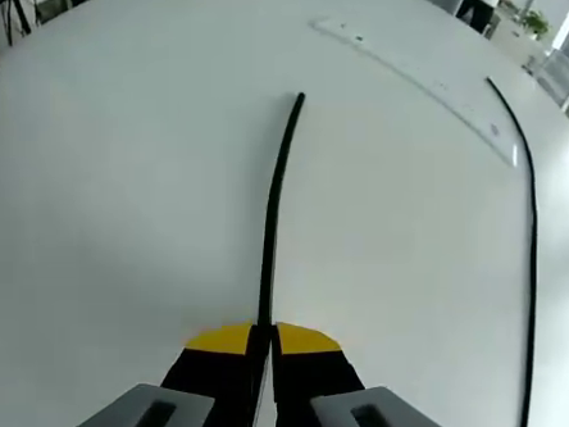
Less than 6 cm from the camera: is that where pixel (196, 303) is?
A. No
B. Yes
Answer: A
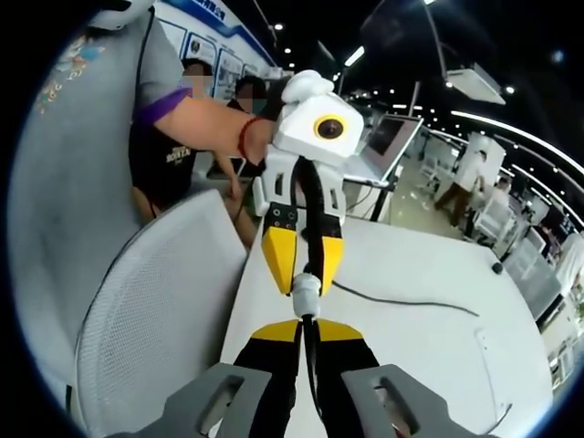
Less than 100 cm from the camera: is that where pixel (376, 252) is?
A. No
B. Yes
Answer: B
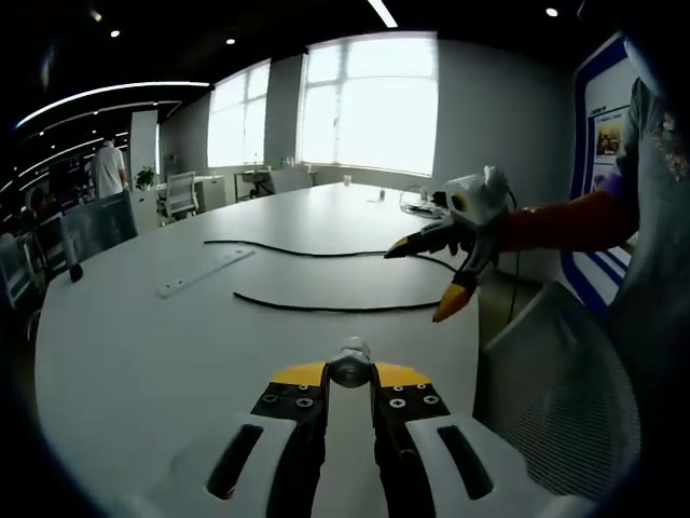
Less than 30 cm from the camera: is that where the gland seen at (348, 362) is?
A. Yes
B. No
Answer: A
